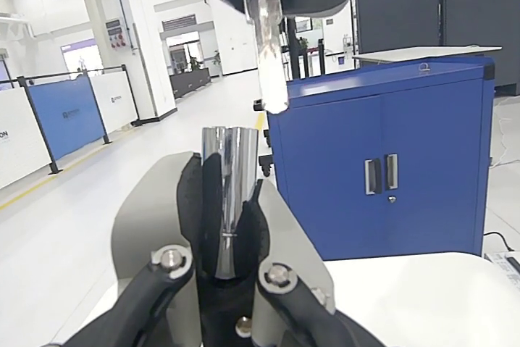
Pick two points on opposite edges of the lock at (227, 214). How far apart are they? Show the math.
Physical size ≈ 4.9 cm
Edges: (225, 278), (230, 127)
Size in pixels = √((230 − 225)² + (278 − 127)²) = 151 px
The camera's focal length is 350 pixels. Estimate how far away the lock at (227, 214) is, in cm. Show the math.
Distance from the camera = focal length × physical size ÷ size in pixels = 350 × 4.9 ÷ 151 = 11.4 cm
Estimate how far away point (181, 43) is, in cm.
689.5
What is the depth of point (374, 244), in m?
1.116
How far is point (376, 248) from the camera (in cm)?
111.9
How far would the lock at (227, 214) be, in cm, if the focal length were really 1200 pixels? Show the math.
Distance from the camera = focal length × physical size ÷ size in pixels = 1200 × 4.9 ÷ 151 = 38.9 cm
